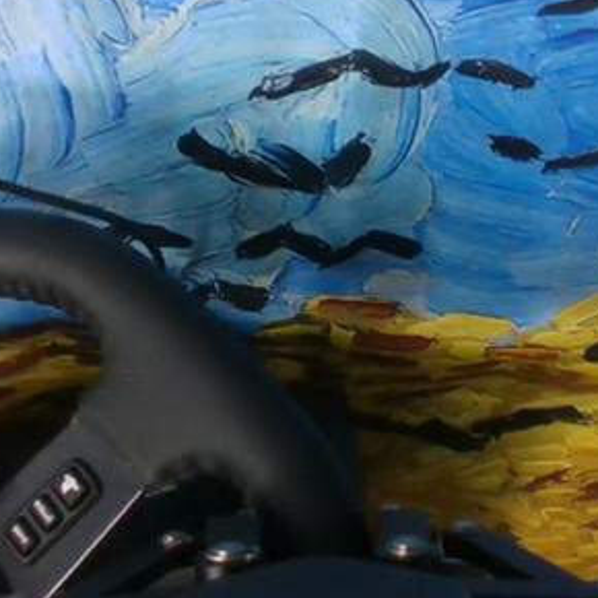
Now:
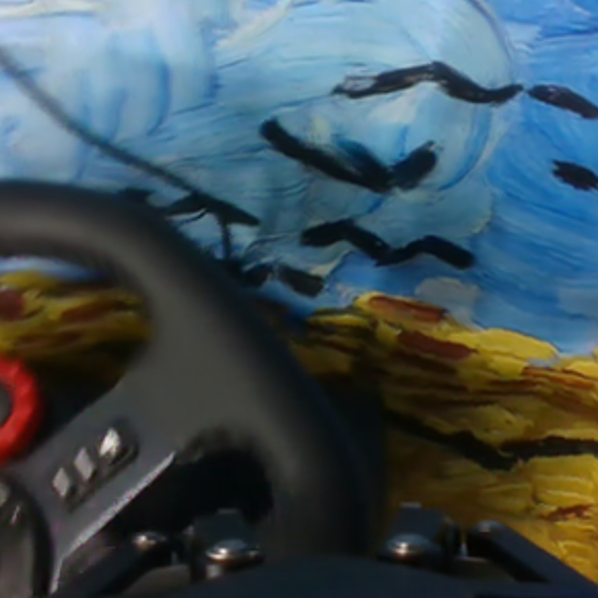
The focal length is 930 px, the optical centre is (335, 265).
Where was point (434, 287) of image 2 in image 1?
[383, 282]
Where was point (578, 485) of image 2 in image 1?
[552, 452]
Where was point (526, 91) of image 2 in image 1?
[454, 68]
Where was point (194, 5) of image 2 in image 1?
[89, 21]
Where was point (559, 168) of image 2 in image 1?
[496, 142]
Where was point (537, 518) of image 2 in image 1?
[515, 491]
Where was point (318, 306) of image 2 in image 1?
[265, 319]
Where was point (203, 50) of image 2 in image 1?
[105, 68]
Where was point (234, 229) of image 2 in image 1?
[166, 253]
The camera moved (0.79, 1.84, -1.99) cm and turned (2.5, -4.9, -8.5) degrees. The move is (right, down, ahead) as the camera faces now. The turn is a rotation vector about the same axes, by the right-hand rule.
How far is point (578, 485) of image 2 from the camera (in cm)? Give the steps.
In image 1: (552, 452)
Lens distortion: small
With the camera's turn undone = (552, 452) rotated by (-2.5, 4.9, 8.5) degrees = (606, 537)
Disparity in y = 537 - 485 = 52 px
Pixels from centre = 537 - 265 = 272 px
Depth = (focal length · move down - pixels from centre · move ahead) / disparity = (930 · 1.84 - 272 · (-1.99)) / 52 = (1711.2 - (-541.28)) / 52 = 2252.48 / 52 = 43.3 cm
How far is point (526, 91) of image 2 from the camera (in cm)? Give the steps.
In image 1: (454, 68)
Lens distortion: small
With the camera's turn undone = (454, 68) rotated by (-2.5, 4.9, 8.5) degrees = (560, 133)
Disparity in y = 133 - 91 = 42 px
Pixels from centre = 133 - 265 = -132 px
Depth = (focal length · move down - pixels from centre · move ahead) / disparity = (930 · 1.84 - (-132) · (-1.99)) / 42 = (1711.2 - 262.68) / 42 = 1448.52 / 42 = 34.5 cm
